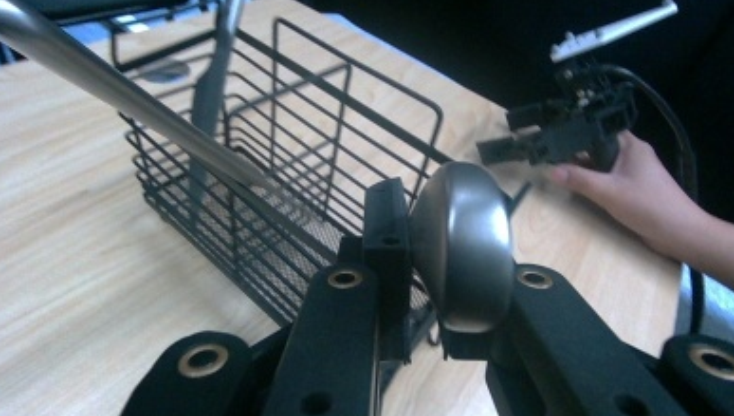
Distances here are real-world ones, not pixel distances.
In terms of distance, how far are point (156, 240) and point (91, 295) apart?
5.1 cm

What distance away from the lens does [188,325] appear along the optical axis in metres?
0.255

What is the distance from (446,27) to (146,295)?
1326 mm

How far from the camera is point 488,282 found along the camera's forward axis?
66 mm

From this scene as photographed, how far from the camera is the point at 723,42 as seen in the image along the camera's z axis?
910 millimetres

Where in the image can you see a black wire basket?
(289, 135)

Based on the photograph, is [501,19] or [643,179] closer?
[643,179]

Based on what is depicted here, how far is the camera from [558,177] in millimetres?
371

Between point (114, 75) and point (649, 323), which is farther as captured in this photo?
point (649, 323)

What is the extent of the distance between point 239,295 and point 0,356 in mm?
125

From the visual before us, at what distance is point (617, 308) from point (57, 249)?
16.02 inches

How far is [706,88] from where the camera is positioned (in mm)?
968

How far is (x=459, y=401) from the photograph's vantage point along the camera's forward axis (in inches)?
9.87

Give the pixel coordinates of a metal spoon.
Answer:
[459, 245]

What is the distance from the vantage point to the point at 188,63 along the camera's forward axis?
1.452 ft

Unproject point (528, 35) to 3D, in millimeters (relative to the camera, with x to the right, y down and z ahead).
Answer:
(474, -508, 1185)

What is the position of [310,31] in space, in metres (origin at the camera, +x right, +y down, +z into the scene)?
(-0.075, -0.235, 0.545)

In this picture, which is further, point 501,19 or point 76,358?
point 501,19

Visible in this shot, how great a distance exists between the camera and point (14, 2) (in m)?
0.067
